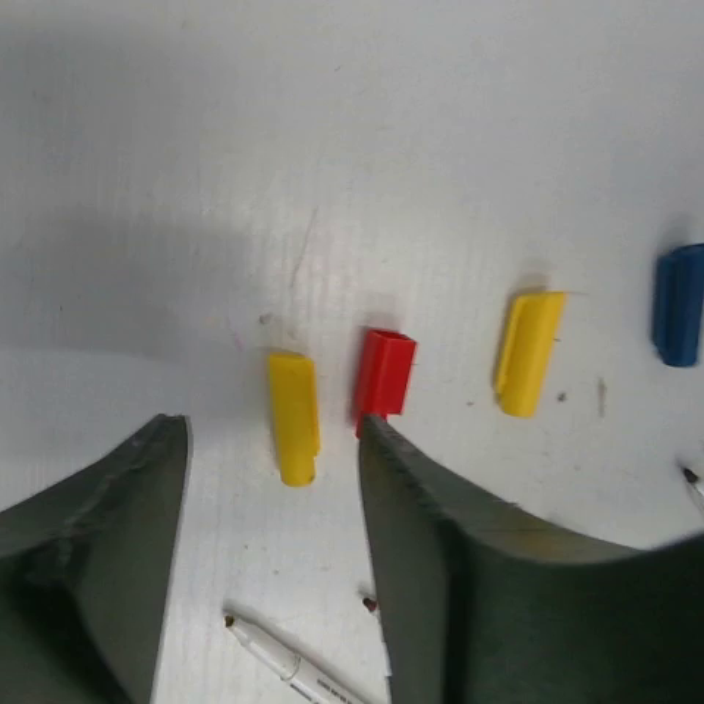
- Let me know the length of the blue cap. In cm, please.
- Roughly 4.0 centimetres.
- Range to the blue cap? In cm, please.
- Roughly 19.0 centimetres.
